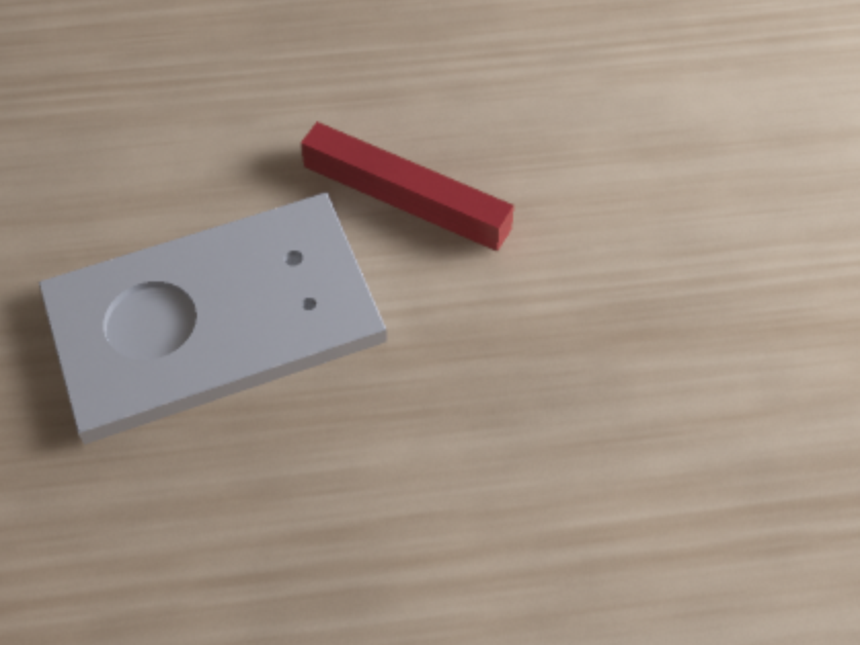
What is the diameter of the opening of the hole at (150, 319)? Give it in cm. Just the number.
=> 3
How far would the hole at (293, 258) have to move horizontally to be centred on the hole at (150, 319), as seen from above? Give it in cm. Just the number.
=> 5
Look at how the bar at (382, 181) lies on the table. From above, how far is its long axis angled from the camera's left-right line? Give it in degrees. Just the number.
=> 29
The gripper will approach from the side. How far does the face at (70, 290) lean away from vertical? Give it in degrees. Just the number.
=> 90
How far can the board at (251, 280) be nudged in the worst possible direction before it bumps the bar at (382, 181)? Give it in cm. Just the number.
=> 1
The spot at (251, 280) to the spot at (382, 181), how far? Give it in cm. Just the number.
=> 6
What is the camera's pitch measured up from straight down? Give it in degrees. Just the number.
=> 32
